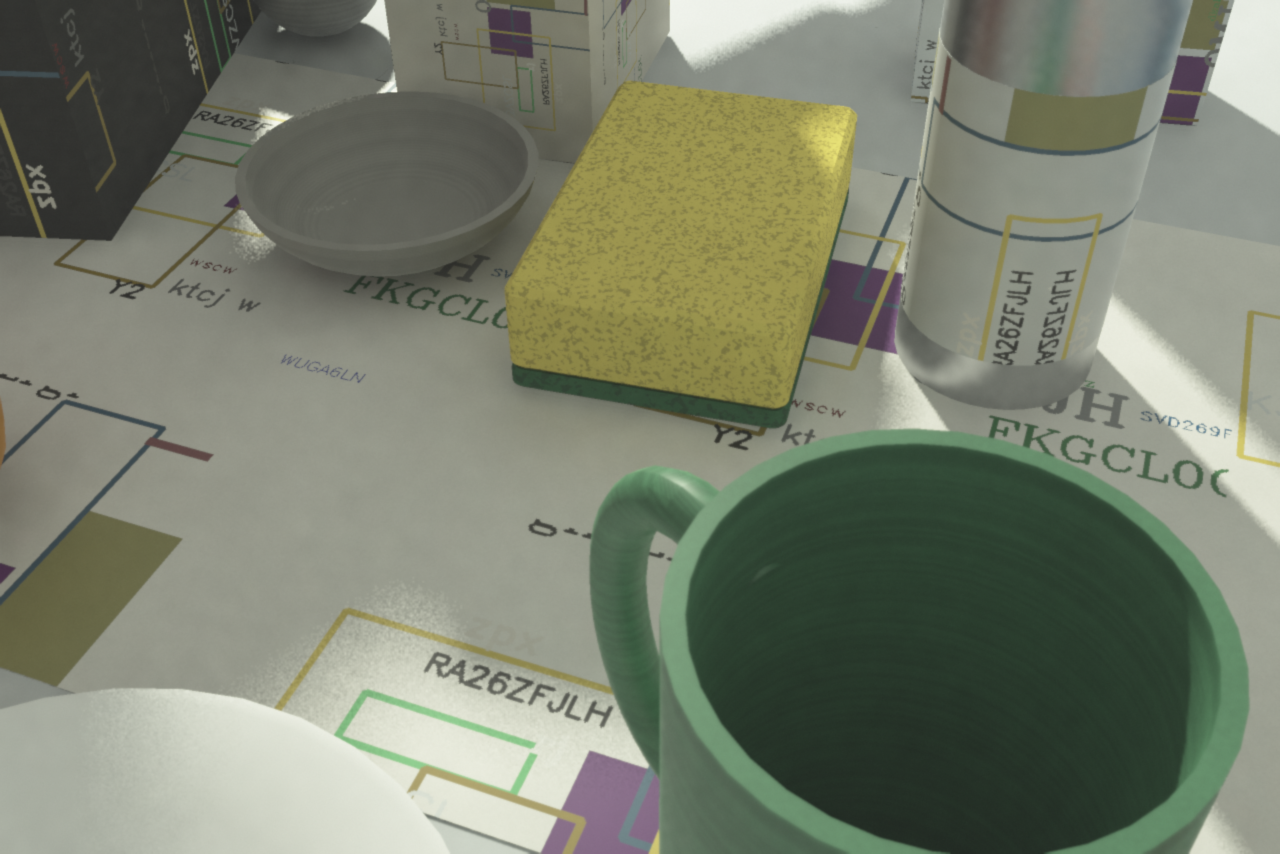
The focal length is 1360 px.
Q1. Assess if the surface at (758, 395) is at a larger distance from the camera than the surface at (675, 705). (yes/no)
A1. yes

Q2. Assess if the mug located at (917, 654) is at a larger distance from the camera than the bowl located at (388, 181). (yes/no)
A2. no

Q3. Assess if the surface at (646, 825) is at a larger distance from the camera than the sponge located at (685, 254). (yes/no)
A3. no

